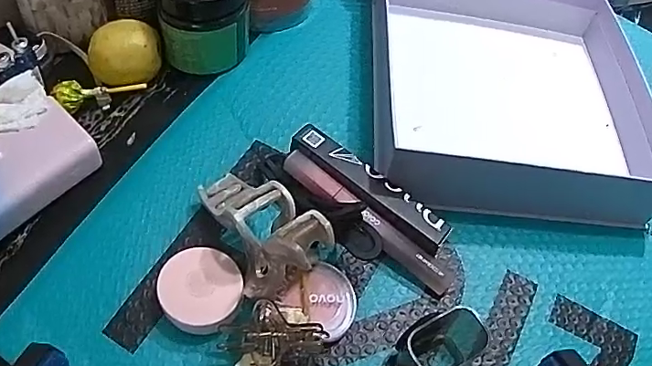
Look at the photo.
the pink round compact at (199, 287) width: 51 millimeters
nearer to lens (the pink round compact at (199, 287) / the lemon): the pink round compact
